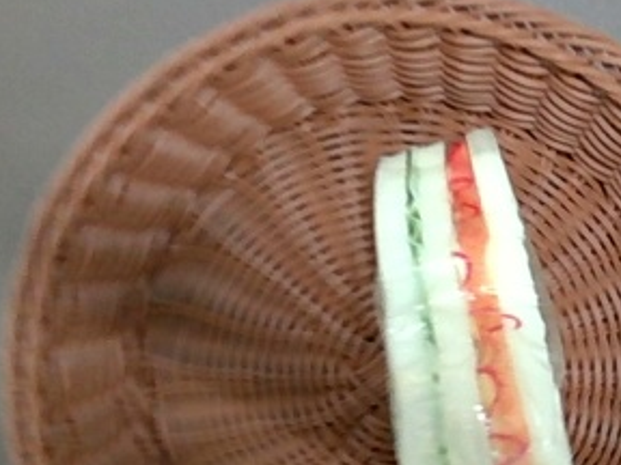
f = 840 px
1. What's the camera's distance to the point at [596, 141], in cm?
roughly 30.8 cm
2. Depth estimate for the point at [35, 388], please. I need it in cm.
roughly 32.5 cm
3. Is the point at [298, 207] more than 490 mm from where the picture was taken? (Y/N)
N
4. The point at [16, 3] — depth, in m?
roughly 0.368 m
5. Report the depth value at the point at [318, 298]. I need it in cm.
roughly 34.4 cm
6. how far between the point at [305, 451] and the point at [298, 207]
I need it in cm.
roughly 10.2 cm
